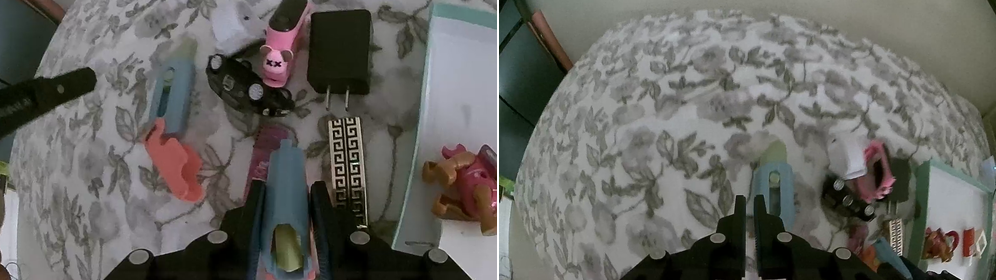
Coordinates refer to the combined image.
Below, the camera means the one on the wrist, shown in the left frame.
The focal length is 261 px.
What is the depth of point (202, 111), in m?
0.21
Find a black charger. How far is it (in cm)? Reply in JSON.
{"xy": [339, 52], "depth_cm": 15.3}
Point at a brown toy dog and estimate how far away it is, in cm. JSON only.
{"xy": [495, 194], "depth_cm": 9.2}
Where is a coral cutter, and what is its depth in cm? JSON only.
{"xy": [173, 164], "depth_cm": 17.5}
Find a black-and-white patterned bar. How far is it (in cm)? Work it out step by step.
Pixel: (346, 160)
Edge pixels: (331, 174), (365, 171)
Apparent span = sqrt((365 - 331)^2 + (174 - 171)^2) = 34 px
Real span: about 1.9 cm
Distance from the camera = focal length * real span / apparent span = 261 * 1.9 / 34 = 14.6 cm
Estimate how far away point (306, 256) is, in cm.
8.9
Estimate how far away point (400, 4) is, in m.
0.18
